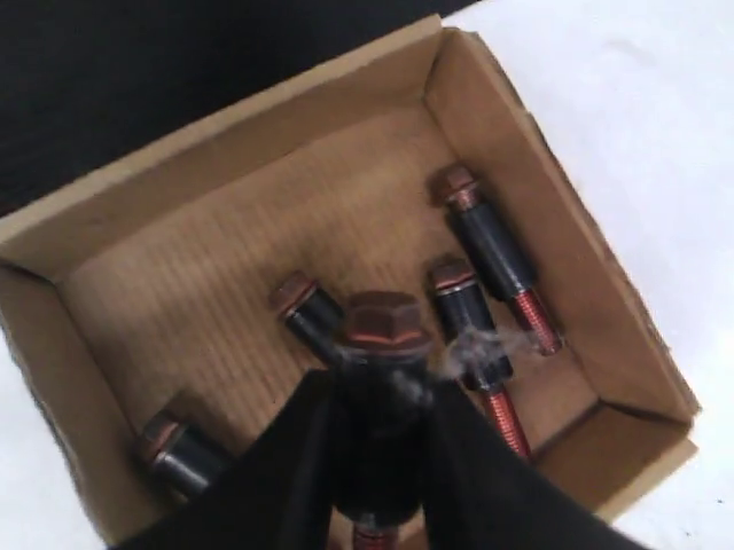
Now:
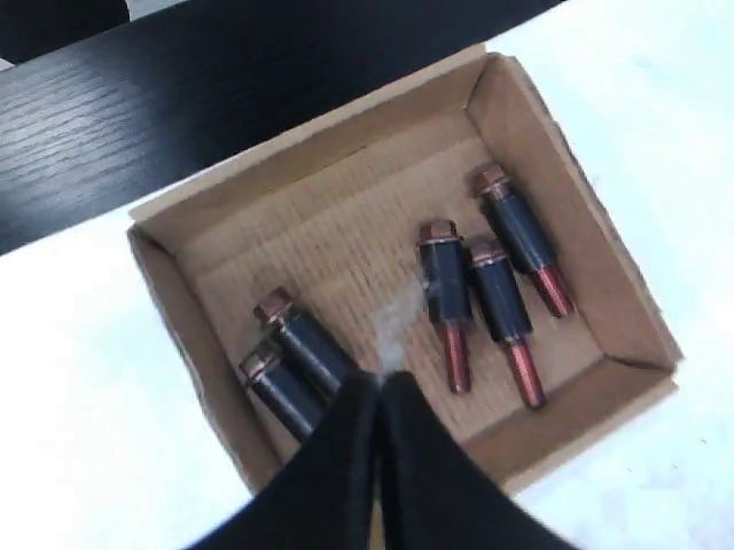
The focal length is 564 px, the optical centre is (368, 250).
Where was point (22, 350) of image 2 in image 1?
out of view
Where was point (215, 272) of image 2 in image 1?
[112, 305]
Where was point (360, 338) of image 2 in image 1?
hidden
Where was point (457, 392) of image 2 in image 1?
hidden
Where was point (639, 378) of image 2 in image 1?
[646, 433]
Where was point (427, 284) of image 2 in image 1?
hidden
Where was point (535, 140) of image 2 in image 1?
[507, 136]
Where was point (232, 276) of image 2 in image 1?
[134, 310]
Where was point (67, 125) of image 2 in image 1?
out of view
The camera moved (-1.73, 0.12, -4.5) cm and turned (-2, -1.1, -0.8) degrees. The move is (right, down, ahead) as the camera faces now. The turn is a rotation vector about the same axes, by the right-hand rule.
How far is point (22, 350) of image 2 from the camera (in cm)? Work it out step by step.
In image 1: out of view, so can't triangulate
Depth ≈ 22.4 cm
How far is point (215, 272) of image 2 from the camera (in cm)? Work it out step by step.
In image 1: (112, 305)
Lens distortion: small
Without the rotation = (112, 305) rotated by (2, 1.1, 0.8) degrees = (125, 281)
Parallax in x = 125 − 215 = -90 px
Pixels from centre = 125 − 368 = -243 px
Depth = (focal length × move right − pixels from centre × move ahead) ÷ parallax = (564 × (-1.73) − (-243) × (-4.5)) ÷ (-90) = (-975.72 − 1093.5) ÷ (-90) = -2069.22 ÷ (-90) = 23.0 cm
